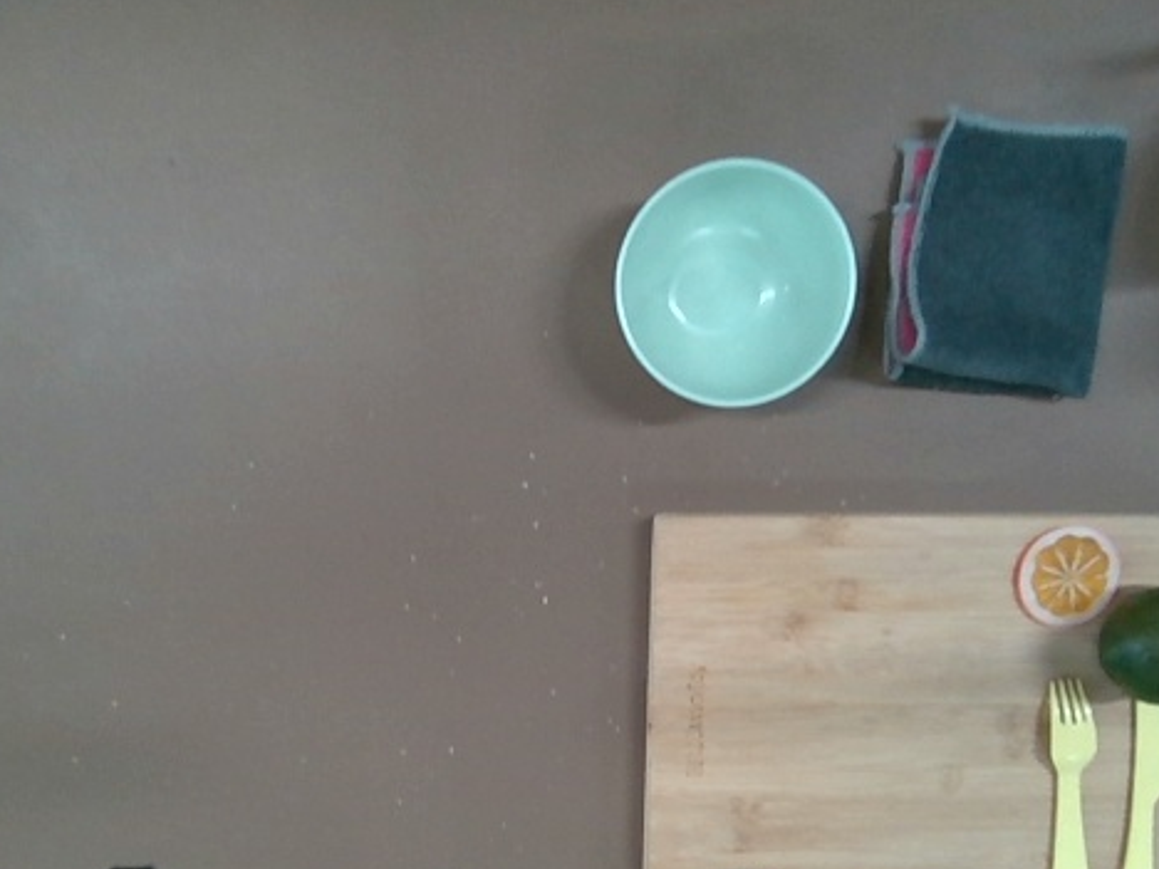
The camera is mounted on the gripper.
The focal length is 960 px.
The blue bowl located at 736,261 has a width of 12.0 centimeters.
